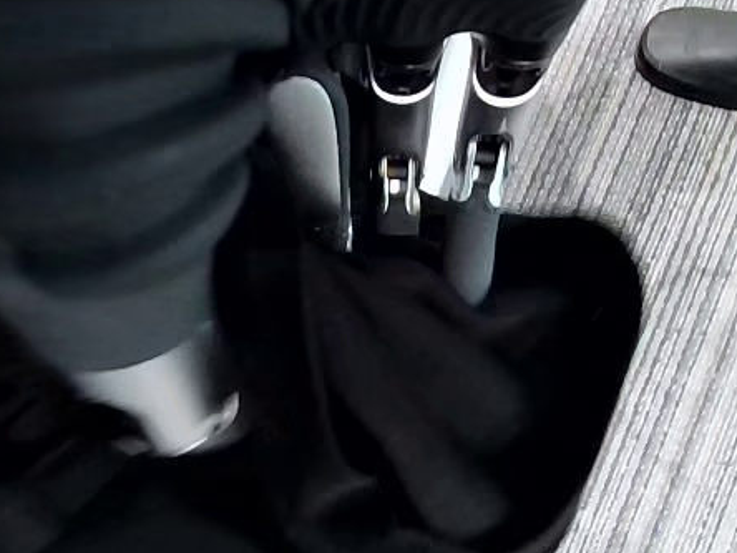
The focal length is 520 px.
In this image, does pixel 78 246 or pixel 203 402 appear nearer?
pixel 78 246

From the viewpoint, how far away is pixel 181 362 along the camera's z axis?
0.084 metres

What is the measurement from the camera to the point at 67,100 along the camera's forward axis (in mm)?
52

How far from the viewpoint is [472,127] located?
4.62 inches

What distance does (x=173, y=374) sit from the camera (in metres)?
0.085

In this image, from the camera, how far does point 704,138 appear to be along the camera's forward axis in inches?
15.64

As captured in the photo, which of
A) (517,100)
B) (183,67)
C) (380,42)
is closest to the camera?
(183,67)

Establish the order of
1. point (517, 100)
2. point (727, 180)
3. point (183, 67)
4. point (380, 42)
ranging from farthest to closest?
1. point (727, 180)
2. point (517, 100)
3. point (380, 42)
4. point (183, 67)

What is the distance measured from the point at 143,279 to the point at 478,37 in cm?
6.8

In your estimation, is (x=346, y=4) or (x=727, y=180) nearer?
(x=346, y=4)

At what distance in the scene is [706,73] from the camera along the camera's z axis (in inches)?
15.74

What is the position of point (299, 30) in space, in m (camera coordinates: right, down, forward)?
(-0.009, -0.032, 0.073)

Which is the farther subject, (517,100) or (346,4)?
(517,100)

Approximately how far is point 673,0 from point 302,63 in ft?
1.431

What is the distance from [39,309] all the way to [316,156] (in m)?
0.069

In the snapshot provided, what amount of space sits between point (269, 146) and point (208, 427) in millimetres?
62

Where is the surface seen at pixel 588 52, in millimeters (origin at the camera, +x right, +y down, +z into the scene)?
(164, -166, 420)

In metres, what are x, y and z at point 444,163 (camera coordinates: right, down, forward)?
(0.018, -0.027, 0.133)

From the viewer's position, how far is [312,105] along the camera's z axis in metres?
0.114

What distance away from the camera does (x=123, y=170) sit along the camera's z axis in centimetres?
5.9

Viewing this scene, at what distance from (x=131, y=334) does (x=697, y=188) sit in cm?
41.7

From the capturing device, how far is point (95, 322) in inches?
2.81

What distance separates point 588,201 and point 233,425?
350 mm
